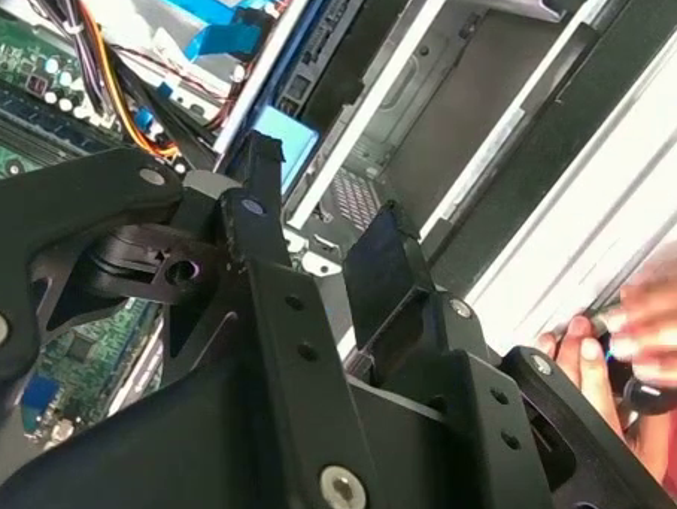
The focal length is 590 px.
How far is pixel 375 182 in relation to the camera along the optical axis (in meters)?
0.360

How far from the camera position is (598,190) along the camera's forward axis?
0.401m

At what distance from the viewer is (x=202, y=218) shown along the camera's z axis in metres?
0.114

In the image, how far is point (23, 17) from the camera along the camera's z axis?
313mm

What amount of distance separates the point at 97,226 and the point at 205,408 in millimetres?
35

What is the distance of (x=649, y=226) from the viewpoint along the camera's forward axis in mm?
416

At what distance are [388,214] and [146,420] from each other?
0.092 m

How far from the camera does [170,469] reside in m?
0.063

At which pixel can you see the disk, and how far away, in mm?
[324,58], 200 mm

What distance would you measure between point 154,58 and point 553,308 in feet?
1.050

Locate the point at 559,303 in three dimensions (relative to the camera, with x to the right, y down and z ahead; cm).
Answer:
(15.7, 3.5, 43.9)

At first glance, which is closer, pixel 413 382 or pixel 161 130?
pixel 413 382

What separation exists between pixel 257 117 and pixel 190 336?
0.120 metres

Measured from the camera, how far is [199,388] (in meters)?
0.075

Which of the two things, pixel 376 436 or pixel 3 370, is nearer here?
pixel 3 370

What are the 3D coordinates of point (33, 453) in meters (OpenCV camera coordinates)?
(-0.034, 0.022, 0.064)

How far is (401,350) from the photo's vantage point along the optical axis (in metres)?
0.124

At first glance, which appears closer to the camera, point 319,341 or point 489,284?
point 319,341
